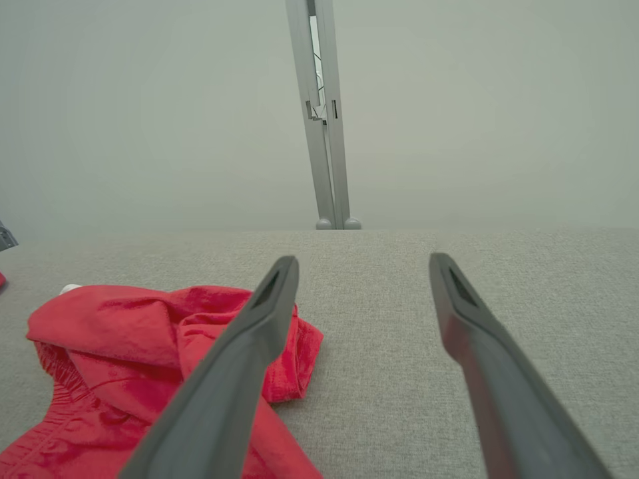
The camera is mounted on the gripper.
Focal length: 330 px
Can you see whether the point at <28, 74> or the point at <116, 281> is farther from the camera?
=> The point at <28, 74>.
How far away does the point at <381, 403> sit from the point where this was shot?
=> About 0.226 m.
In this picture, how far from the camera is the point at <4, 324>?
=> About 0.366 m.
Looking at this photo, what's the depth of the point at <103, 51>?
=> About 0.691 m.
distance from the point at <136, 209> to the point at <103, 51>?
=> About 0.360 m.
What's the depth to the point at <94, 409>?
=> About 0.230 m.
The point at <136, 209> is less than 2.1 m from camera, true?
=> Yes.
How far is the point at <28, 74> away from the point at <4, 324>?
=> About 0.666 m.
